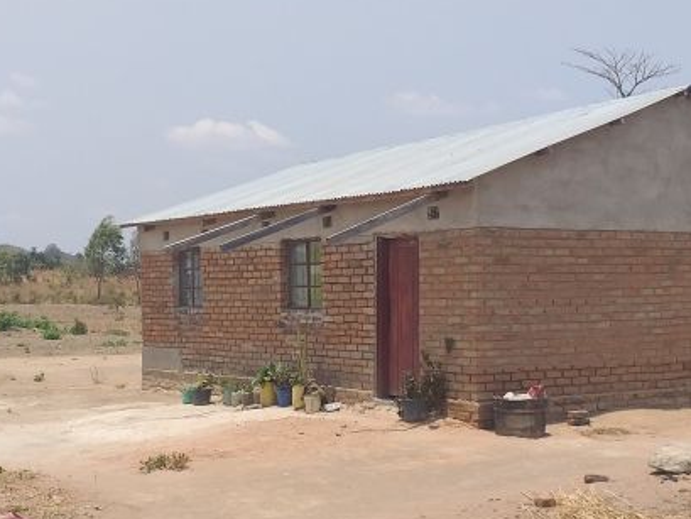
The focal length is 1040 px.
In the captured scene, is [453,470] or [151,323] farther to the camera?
[151,323]

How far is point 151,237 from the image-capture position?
17.3 meters

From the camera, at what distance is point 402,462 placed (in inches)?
377

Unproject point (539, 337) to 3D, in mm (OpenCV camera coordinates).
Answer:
(2148, 860, 11424)

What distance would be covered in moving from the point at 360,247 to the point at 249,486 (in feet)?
15.5

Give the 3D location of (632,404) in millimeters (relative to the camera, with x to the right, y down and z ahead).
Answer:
(3378, 1709, 12121)

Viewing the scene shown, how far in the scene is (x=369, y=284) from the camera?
12619mm

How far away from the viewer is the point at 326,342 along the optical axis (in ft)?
43.7

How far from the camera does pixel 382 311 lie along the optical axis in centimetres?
1256

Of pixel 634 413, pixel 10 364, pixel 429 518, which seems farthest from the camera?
pixel 10 364

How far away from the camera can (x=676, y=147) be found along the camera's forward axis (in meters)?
12.7

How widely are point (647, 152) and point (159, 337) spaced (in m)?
8.28

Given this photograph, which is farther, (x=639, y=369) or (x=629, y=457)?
(x=639, y=369)

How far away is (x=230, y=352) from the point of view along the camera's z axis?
599 inches

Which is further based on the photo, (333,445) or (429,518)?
(333,445)

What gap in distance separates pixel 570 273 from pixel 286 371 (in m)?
4.08

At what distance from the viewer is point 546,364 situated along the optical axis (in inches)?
452

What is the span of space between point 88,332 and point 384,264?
2069cm

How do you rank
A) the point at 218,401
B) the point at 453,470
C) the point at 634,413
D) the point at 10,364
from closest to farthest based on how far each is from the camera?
the point at 453,470
the point at 634,413
the point at 218,401
the point at 10,364

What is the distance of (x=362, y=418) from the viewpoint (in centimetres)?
1201

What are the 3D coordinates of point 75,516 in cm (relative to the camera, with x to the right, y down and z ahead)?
(-195, 185, 746)

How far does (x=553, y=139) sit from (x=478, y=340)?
2552 millimetres

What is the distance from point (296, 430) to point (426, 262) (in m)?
2.39
